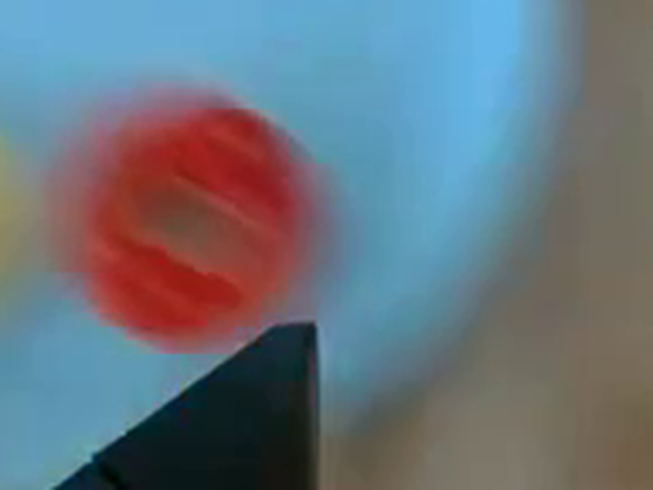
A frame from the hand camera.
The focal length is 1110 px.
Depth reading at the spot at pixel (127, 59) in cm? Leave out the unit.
26.3
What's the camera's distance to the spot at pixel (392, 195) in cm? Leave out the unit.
25.2
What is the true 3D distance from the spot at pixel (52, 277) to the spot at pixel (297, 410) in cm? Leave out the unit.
17.4
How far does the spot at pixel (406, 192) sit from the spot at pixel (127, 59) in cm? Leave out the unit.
7.3
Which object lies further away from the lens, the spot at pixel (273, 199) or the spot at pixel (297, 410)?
spot at pixel (273, 199)
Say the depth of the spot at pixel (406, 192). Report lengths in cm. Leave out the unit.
25.2
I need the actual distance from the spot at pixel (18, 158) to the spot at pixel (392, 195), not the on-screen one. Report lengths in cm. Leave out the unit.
8.6
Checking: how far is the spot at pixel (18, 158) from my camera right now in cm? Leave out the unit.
25.9
